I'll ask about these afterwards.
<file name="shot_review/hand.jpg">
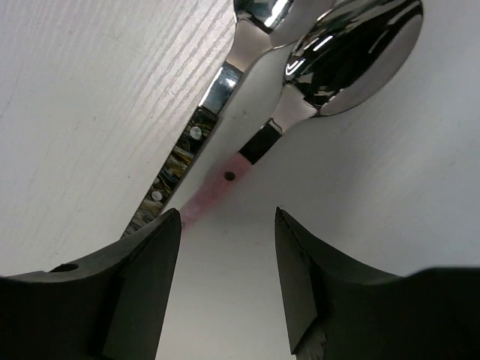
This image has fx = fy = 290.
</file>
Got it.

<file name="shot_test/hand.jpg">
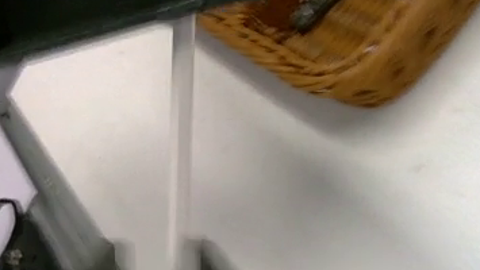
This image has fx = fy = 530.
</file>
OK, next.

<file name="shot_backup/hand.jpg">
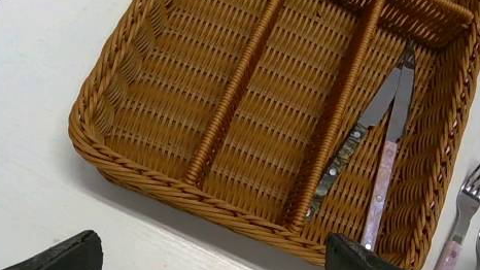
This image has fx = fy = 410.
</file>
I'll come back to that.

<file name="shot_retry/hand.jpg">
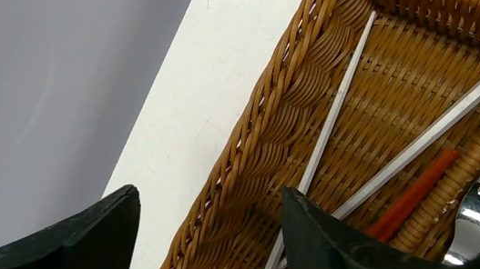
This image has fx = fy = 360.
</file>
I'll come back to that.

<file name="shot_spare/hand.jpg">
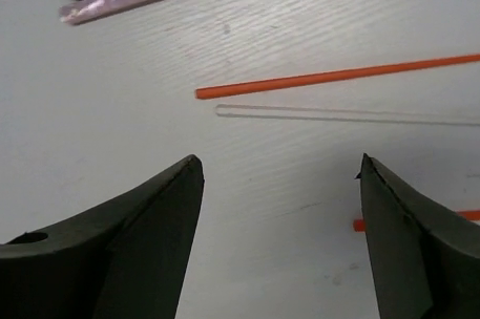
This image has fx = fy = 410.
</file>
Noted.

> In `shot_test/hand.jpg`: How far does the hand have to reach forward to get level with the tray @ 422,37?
Approx. 156 mm
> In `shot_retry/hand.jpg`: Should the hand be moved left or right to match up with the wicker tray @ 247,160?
Right
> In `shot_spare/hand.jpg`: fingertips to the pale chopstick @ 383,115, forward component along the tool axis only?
Approx. 89 mm
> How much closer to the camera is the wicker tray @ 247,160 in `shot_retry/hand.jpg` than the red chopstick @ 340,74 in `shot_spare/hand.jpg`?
56 mm
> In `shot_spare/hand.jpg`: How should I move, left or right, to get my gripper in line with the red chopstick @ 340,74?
Right
